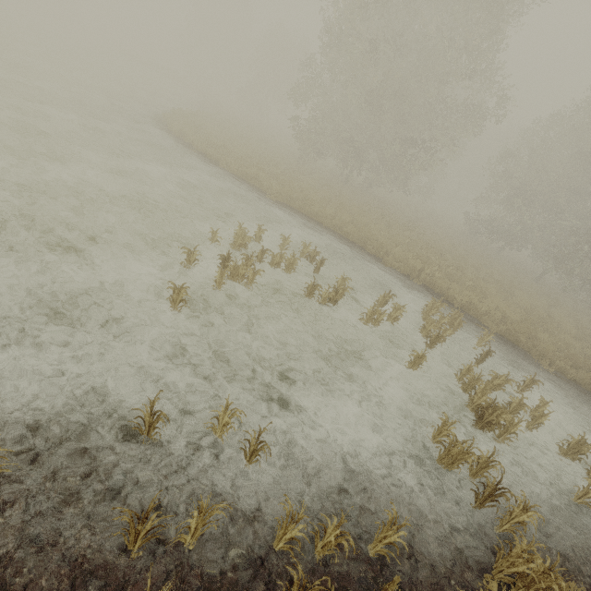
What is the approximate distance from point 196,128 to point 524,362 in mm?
20669

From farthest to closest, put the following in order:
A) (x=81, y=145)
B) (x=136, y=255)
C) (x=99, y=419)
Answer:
(x=81, y=145) → (x=136, y=255) → (x=99, y=419)

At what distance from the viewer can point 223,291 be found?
714 cm

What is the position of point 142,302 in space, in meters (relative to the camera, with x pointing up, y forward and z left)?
(-0.13, 5.75, 2.97)

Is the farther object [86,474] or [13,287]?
[13,287]

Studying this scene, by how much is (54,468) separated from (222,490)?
1.78 m

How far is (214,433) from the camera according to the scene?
3.95 meters

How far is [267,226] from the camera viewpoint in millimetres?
11547

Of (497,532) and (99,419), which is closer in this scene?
(99,419)

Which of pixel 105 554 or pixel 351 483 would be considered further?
pixel 351 483

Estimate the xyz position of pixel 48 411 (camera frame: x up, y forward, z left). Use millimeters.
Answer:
(-1382, 3523, 2945)

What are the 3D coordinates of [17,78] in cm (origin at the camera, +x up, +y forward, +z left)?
(1082, 1470, 1385)

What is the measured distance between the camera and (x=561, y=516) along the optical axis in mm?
5320

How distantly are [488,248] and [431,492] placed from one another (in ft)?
101

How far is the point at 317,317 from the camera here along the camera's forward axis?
7852 millimetres

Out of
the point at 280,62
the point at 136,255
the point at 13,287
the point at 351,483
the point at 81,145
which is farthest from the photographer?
the point at 280,62

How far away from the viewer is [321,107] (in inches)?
951

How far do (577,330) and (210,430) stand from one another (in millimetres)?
20276

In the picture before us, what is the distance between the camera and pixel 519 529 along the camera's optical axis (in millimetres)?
4703

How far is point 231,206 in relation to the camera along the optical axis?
38.7ft

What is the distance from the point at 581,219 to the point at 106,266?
28.9 meters
